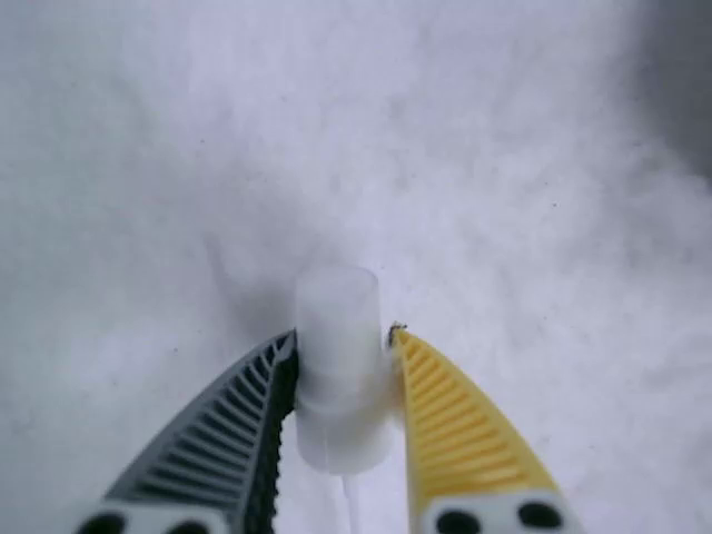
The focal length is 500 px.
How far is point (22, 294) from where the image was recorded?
158 millimetres

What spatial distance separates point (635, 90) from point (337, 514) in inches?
6.29

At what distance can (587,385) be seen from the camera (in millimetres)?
156

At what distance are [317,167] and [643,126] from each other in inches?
3.73

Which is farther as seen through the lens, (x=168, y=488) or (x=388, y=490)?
(x=388, y=490)

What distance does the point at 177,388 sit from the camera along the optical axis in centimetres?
16.1

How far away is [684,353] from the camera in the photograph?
0.154 metres

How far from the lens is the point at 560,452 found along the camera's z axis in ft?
0.524

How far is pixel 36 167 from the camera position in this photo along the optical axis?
0.152 m

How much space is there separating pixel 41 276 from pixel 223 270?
57 mm

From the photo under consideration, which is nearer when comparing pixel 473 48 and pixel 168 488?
pixel 168 488

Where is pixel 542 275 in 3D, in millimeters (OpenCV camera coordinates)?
(56, 2, 152)

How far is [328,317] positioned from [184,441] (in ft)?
0.135

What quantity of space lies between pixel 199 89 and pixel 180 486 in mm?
111

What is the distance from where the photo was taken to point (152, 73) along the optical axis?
0.483 feet

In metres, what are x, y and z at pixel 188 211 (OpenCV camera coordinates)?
(-0.051, -0.017, 0.153)

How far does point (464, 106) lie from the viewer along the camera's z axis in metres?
0.145

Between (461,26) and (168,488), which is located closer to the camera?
(168,488)

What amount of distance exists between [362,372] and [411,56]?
0.090m

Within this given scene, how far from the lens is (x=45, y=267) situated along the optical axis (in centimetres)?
15.7

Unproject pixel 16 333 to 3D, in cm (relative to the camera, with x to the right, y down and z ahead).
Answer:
(-10.9, 2.1, 16.0)
